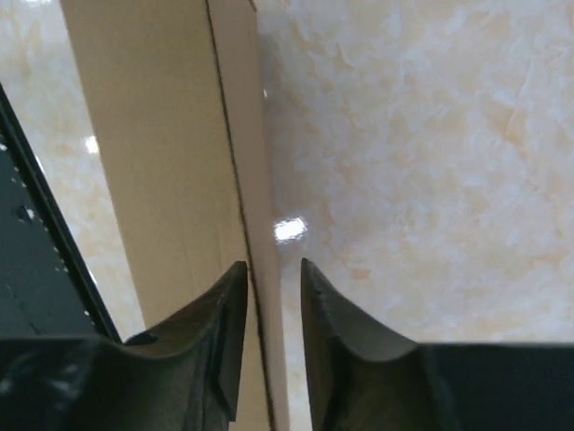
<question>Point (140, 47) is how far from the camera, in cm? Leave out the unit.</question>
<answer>14.4</answer>
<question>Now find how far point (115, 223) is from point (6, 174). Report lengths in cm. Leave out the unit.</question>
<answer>10.9</answer>
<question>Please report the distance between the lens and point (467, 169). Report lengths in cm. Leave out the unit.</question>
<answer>36.9</answer>
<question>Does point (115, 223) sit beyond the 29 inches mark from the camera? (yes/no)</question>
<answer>no</answer>
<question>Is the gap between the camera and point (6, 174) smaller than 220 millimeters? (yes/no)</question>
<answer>no</answer>
